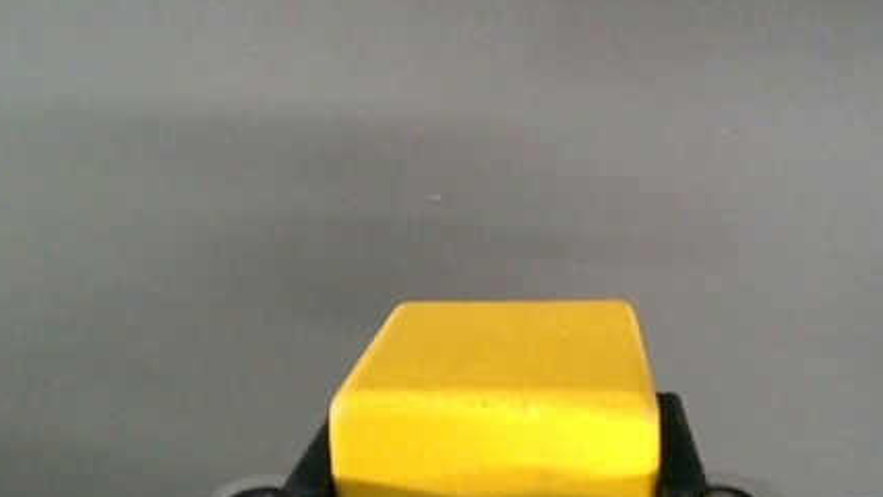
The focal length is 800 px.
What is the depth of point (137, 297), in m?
0.429
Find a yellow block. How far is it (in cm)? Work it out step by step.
Location: (495, 427)
Endpoints: (336, 479), (656, 479)
Span in the image = 656 - 336 = 320 px
Physical span: about 4.8 cm
Distance = focal length * physical span / span in the image = 800 * 4.8 / 320 = 12.0 cm
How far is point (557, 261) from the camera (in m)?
0.407
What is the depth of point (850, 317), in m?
0.401
